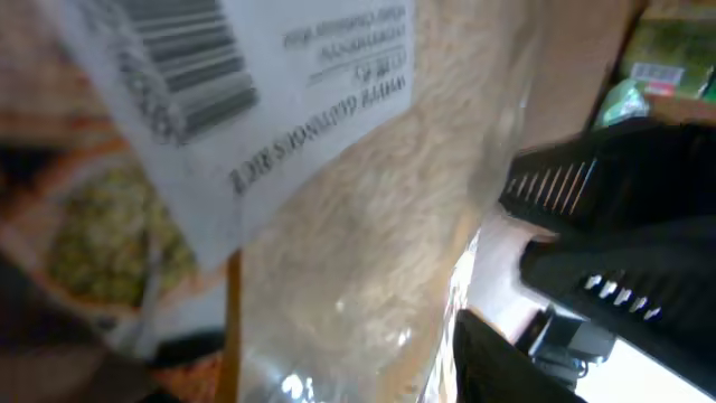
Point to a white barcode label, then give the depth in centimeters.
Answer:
(184,77), 5.9 centimeters

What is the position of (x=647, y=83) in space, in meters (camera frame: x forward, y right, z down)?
(0.285, 0.229, -0.094)

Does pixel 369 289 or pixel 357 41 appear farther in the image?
pixel 369 289

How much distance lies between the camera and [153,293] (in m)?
0.07

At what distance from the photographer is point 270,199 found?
82 millimetres

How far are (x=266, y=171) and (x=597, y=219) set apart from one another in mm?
155

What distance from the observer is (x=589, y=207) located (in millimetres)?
164

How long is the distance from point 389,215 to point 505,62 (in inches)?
3.15

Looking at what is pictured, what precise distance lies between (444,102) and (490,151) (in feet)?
0.18

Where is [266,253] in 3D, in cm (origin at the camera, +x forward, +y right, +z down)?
(8.6, -2.2, 1.2)

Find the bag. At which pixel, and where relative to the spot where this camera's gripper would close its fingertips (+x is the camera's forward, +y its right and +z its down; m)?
(369, 224), offset (0.018, 0.004, -0.027)

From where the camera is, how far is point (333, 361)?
0.13 m

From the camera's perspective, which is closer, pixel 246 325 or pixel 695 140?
pixel 246 325

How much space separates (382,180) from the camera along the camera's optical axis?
110 mm

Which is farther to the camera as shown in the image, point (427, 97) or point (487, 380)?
point (427, 97)

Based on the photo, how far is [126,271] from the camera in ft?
0.21

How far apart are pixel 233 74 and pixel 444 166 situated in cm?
9.0

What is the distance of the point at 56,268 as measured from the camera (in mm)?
55

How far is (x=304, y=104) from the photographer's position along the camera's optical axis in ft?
0.26
